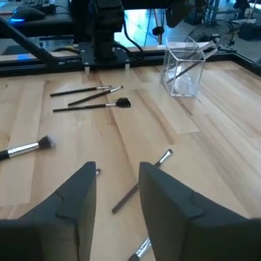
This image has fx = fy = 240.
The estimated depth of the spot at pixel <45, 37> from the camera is 853 mm.
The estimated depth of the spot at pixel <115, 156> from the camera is 351 mm.
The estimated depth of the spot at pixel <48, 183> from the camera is 299 mm.
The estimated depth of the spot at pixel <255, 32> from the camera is 3849 mm.
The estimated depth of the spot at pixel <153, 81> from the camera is 572 mm.
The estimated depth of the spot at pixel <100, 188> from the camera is 300 mm.
